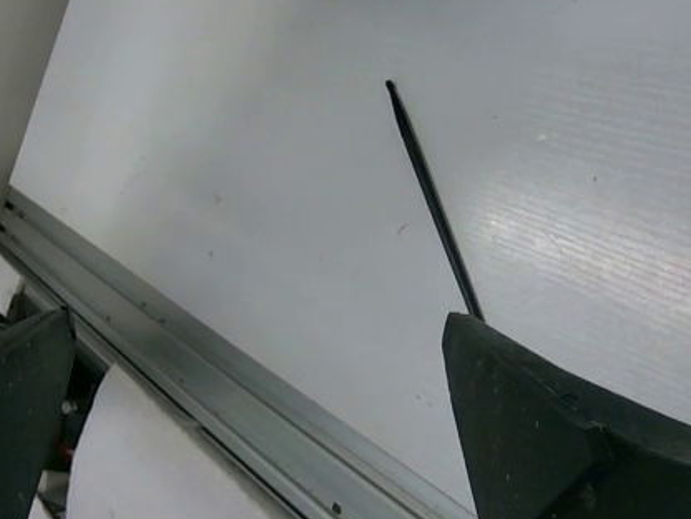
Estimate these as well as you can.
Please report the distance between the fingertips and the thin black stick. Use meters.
Around 0.229 meters, I'd say.
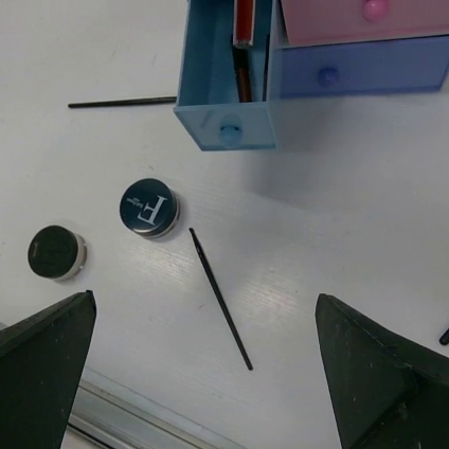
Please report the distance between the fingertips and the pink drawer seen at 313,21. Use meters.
Around 0.315 meters, I'd say.
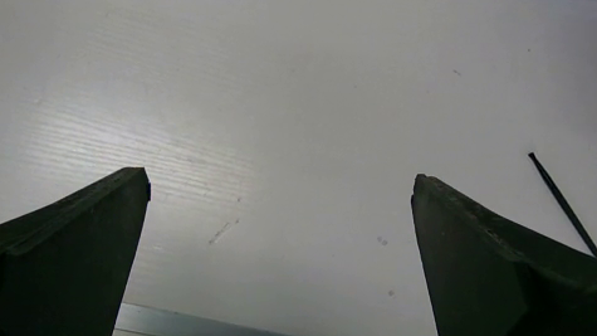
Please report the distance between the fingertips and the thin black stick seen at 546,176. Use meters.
Around 0.356 meters, I'd say.
